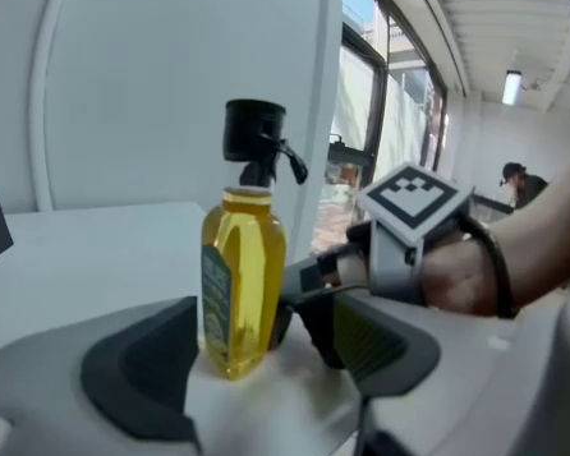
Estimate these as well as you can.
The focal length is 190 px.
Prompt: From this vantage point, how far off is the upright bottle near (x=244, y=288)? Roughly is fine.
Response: Seen from the camera, the upright bottle near (x=244, y=288) lies at a depth of 11 centimeters.

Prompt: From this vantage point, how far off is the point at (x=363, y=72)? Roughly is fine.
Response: Seen from the camera, the point at (x=363, y=72) lies at a depth of 107 centimeters.

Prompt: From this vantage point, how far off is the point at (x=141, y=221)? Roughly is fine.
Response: Seen from the camera, the point at (x=141, y=221) lies at a depth of 35 centimeters.

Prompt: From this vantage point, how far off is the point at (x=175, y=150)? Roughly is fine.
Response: Seen from the camera, the point at (x=175, y=150) lies at a depth of 44 centimeters.

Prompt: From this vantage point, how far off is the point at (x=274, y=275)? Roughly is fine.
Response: Seen from the camera, the point at (x=274, y=275) lies at a depth of 12 centimeters.

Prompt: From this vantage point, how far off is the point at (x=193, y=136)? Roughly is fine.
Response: Seen from the camera, the point at (x=193, y=136) lies at a depth of 45 centimeters.

